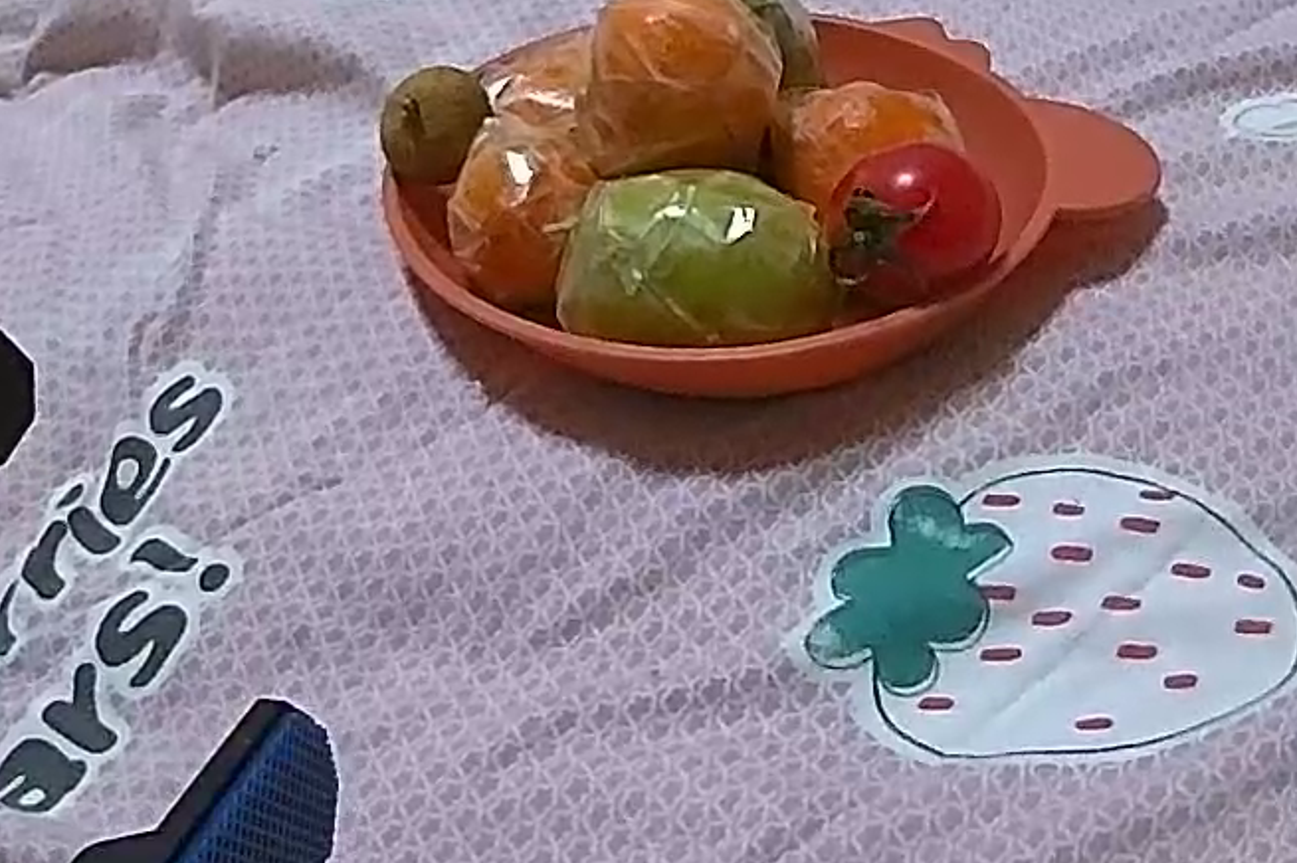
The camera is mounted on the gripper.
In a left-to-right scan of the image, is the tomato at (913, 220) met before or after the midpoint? after
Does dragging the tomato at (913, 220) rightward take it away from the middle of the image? yes
